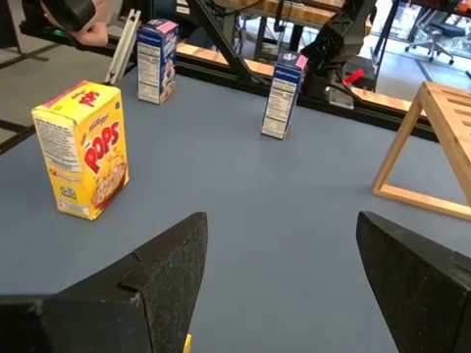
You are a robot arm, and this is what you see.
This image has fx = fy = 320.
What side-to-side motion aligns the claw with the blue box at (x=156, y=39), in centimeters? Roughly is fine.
16 left

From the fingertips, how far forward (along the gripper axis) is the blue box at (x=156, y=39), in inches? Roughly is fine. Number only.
16

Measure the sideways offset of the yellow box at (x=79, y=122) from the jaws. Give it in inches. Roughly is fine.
6 left

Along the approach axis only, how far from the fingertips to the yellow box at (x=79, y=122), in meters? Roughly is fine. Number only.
0.17

